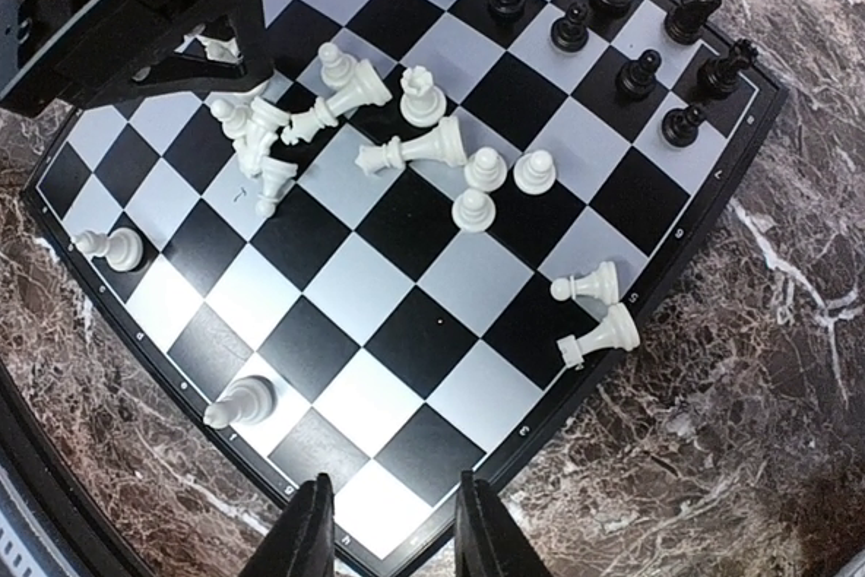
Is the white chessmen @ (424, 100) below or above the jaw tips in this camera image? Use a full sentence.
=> The white chessmen @ (424, 100) appears above the jaw tips in the camera image.
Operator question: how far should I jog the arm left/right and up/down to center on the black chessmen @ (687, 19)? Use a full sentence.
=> Depth aside, aligning with the black chessmen @ (687, 19) needs a move of 12.0 cm right and 10.0 cm up.
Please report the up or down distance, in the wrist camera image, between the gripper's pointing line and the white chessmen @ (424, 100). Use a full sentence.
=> In the wrist view, the vertical jog that puts the tool tip in line with the white chessmen @ (424, 100) is 5.9 cm up.
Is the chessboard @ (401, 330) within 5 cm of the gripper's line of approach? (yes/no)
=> yes
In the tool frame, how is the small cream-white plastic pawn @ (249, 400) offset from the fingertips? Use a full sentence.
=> The hand-frame displacement from the fingertips to the small cream-white plastic pawn @ (249, 400) is 5.6 cm left, 4.4 cm down and 7.6 cm forward.
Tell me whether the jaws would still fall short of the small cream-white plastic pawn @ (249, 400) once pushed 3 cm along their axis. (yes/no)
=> yes
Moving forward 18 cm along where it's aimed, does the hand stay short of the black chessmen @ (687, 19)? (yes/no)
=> no
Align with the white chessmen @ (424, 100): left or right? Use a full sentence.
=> To bring the tool in line with the white chessmen @ (424, 100), nudge it right.
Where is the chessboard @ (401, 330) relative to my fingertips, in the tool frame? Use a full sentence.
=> The hand-frame displacement from the fingertips to the chessboard @ (401, 330) is 0.2 cm right, 2.1 cm down and 9.2 cm forward.
